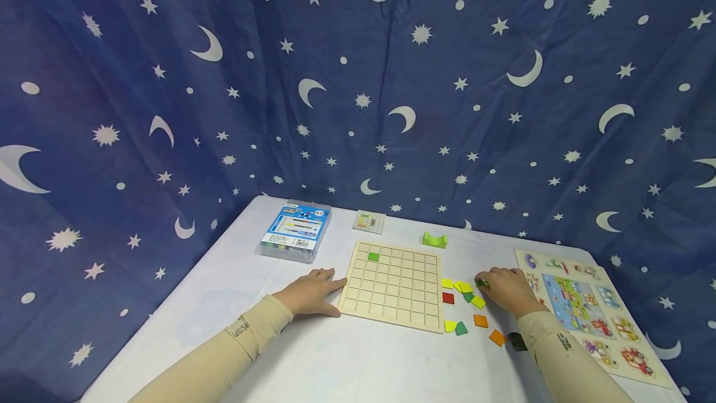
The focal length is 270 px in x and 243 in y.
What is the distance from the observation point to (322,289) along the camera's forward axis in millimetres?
516

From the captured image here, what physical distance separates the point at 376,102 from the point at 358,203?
0.34 meters

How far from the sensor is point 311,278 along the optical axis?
0.55 metres

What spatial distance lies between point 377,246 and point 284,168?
0.35m

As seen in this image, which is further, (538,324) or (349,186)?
(349,186)

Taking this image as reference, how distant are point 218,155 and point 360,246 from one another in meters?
0.45

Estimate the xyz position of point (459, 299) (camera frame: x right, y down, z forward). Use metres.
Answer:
(0.228, 0.244, 0.602)

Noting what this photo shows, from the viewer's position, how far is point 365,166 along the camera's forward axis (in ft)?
2.28

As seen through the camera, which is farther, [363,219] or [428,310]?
[363,219]

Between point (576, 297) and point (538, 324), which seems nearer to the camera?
point (538, 324)

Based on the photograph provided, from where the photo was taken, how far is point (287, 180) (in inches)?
30.68

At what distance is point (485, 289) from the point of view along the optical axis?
61.0 cm

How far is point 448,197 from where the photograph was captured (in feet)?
2.46

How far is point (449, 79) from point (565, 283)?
2.013ft

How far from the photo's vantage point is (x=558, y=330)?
16.69 inches

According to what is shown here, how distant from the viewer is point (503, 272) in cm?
57.7

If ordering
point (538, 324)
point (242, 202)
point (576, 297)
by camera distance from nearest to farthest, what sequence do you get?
point (538, 324) → point (576, 297) → point (242, 202)

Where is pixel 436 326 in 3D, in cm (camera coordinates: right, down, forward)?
(16.2, 28.4, 55.0)

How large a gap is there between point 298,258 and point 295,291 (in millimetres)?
170

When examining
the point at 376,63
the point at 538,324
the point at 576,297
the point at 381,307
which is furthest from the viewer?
the point at 576,297

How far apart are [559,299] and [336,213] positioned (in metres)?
0.60

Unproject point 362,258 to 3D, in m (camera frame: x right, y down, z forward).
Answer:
(0.012, 0.158, 0.675)

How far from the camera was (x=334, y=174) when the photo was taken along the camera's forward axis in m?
0.73
